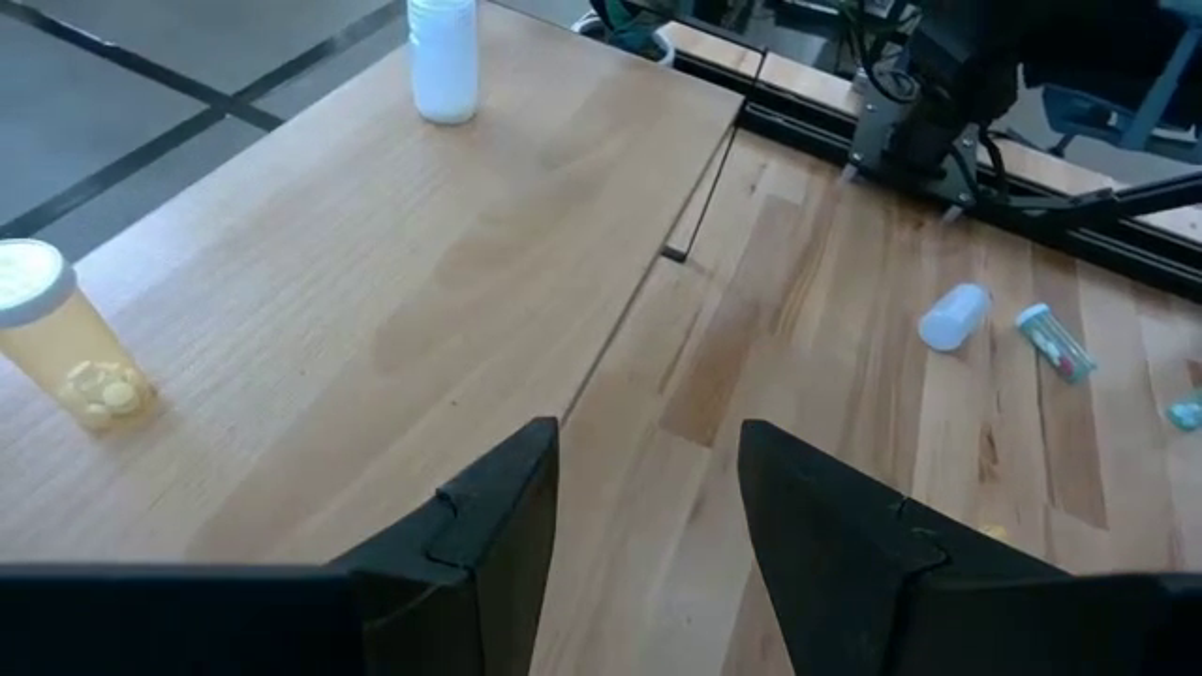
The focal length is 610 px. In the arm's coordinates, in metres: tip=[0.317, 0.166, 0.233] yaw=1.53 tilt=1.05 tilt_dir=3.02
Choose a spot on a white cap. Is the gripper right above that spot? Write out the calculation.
White cap: at (34, 269)
Spot straight below the gripper: (594, 608)
Gap right in the image ≈ -0.154 m
Gap up in the image ≈ 0.058 m
Image right, in the arm's axes = (cos(yaw), sin(yaw)) = (cos(1.53), sin(1.53)) = (0.041, 0.999)
Image up, in the arm's axes = (-sin(yaw), cos(yaw)) = (-0.999, 0.041)
Move = gap right · image right + gap up · image up = -0.154 · (0.041, 0.999) + 0.058 · (-0.999, 0.041) = (-0.064, -0.151) m
New position = tip + move = (0.317, 0.166) + (-0.064, -0.151) = (0.253, 0.015) m
Distance to move = √((-0.064)² + (-0.151)²) = 0.164 m
Lined up (within 0.02 m)? 0.164 ≥ 0.02, so no
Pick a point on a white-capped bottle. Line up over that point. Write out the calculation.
White-capped bottle: at (444, 46)
Spot straight below the gripper: (594, 608)
Gap right in the image ≈ -0.079 m
Gap up in the image ≈ 0.225 m
Image right, in the arm's axes = (cos(yaw), sin(yaw)) = (cos(1.53), sin(1.53)) = (0.041, 0.999)
Image up, in the arm's axes = (-sin(yaw), cos(yaw)) = (-0.999, 0.041)
Move = gap right · image right + gap up · image up = -0.079 · (0.041, 0.999) + 0.225 · (-0.999, 0.041) = (-0.228, -0.070) m
New position = tip + move = (0.317, 0.166) + (-0.228, -0.070) = (0.089, 0.096) m
Distance to move = √((-0.228)² + (-0.070)²) = 0.239 m
Lined up before moving (within 0.02 m)? 0.239 ≥ 0.02, so no
